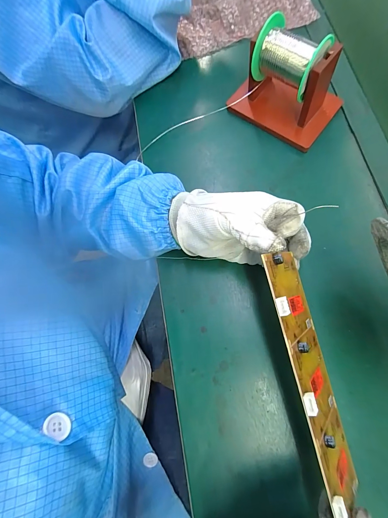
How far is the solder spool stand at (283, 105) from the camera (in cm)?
33.7
